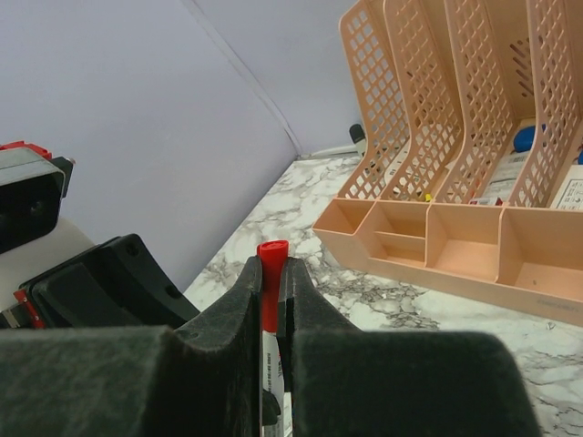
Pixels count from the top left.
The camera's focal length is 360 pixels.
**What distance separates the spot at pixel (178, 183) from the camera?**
Looks like 78.7 centimeters.

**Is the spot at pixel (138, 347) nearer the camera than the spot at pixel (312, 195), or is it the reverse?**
The spot at pixel (138, 347), by the look of it.

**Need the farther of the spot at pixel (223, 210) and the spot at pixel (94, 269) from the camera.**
Probably the spot at pixel (223, 210).

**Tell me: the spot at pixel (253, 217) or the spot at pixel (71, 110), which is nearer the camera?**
The spot at pixel (71, 110) is closer to the camera.

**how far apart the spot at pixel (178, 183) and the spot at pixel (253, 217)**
Around 18.6 centimeters.

